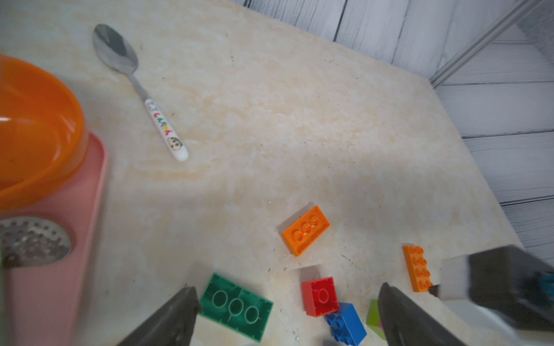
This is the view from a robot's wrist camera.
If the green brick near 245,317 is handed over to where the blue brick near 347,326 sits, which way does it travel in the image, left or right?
right
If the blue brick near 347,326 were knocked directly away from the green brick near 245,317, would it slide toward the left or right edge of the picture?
right
